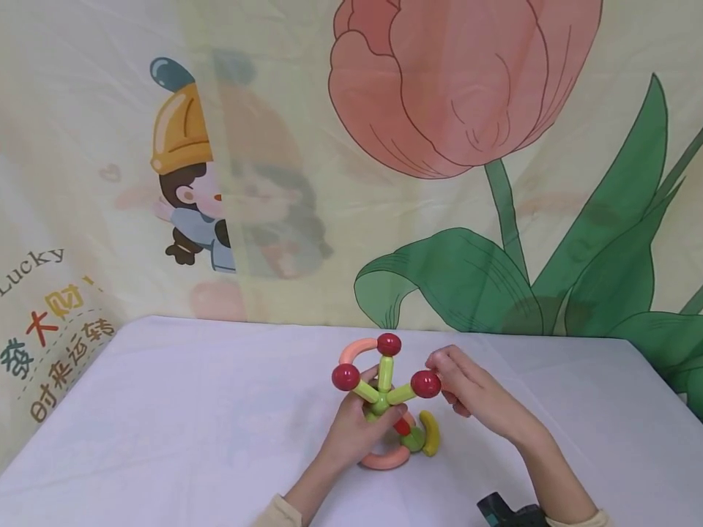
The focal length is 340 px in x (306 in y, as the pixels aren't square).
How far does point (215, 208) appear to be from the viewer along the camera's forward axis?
0.526 metres

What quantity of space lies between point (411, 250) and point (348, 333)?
246 millimetres

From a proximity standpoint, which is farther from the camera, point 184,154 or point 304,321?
point 304,321

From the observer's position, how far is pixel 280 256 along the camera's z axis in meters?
0.576

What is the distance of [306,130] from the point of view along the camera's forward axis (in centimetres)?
43.3

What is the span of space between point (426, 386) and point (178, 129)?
0.483 meters

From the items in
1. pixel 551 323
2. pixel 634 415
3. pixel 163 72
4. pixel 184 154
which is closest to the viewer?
pixel 163 72

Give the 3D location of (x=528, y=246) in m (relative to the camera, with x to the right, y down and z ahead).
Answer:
(0.291, -0.030, 0.577)

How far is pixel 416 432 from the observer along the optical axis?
1.591 feet

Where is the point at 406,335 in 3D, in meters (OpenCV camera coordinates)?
(0.106, 0.156, 0.672)

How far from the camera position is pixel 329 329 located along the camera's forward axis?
0.698m

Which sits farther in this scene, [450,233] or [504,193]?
[450,233]

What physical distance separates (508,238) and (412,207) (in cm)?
17.0

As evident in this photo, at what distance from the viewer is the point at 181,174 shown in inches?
19.54

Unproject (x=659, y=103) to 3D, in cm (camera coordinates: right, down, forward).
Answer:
(37.2, -21.5, 43.0)

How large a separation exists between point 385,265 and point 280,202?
0.677 ft

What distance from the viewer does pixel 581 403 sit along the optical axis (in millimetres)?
552

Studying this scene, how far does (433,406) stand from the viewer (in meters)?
0.536

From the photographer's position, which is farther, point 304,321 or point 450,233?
point 304,321

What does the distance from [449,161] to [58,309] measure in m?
0.731

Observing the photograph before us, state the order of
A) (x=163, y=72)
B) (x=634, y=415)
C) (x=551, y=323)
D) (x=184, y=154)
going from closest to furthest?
(x=163, y=72), (x=184, y=154), (x=634, y=415), (x=551, y=323)

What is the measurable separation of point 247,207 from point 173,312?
0.339 m

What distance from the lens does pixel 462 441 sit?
49.6 centimetres
